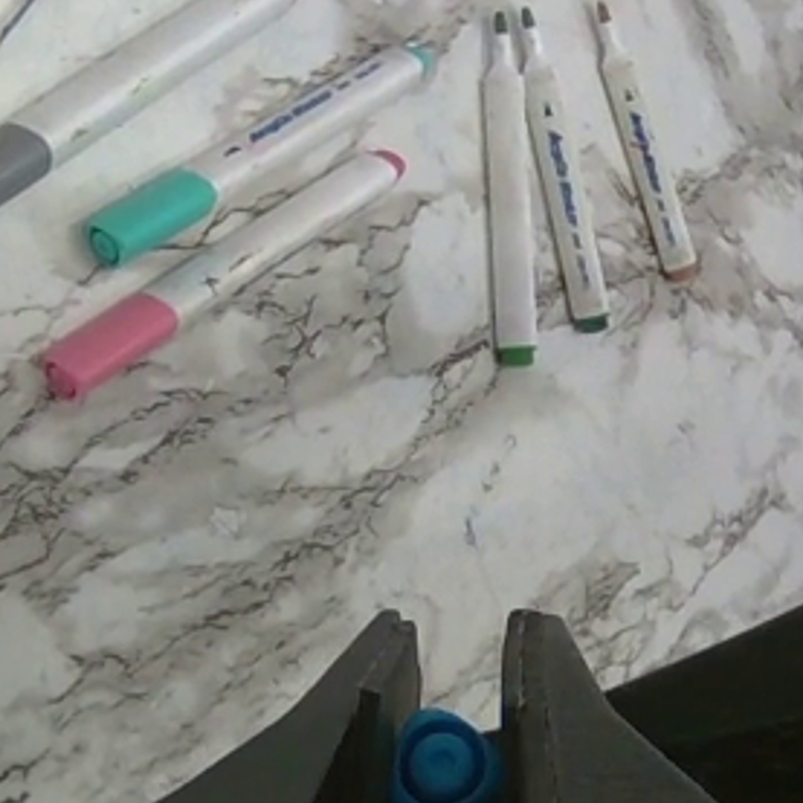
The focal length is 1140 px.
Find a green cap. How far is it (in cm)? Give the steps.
Pixel: (155, 213)
Endpoints: (91, 250), (209, 183)
Apparent size = sqrt((209 - 91)^2 + (250 - 183)^2) = 136 px
True size ≈ 3.2 cm
Distance from the camera = focal length * true size / apparent size = 1140 * 3.2 / 136 = 26.8 cm
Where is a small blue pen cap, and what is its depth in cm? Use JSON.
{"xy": [444, 772], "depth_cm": 11.8}
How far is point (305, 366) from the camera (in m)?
0.31
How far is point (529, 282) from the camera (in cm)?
37.4
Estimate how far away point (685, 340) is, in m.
0.48
